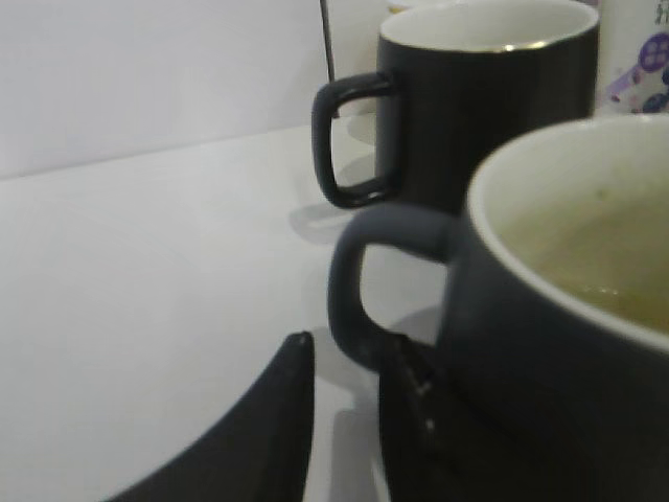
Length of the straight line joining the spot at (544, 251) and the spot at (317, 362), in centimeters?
8.3 cm or so.
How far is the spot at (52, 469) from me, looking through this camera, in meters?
0.149 m.
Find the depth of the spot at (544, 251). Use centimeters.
I'd say 13.1 cm.
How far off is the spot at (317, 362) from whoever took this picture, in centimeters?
About 17.4 cm from the camera.
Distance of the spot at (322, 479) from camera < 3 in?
no
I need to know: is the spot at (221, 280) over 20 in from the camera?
no
